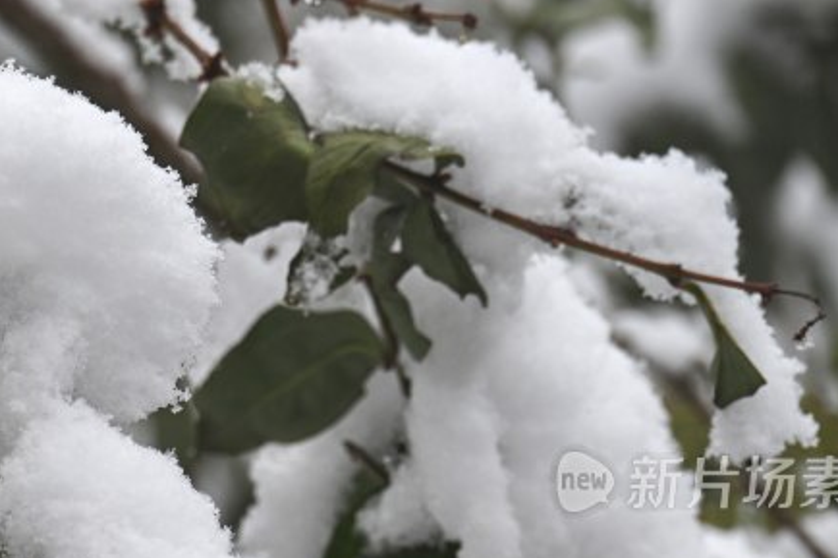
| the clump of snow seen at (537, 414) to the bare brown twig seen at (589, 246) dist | 5 centimeters |
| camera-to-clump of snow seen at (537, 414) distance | 48 centimeters |
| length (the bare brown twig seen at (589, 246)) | 9 centimeters |
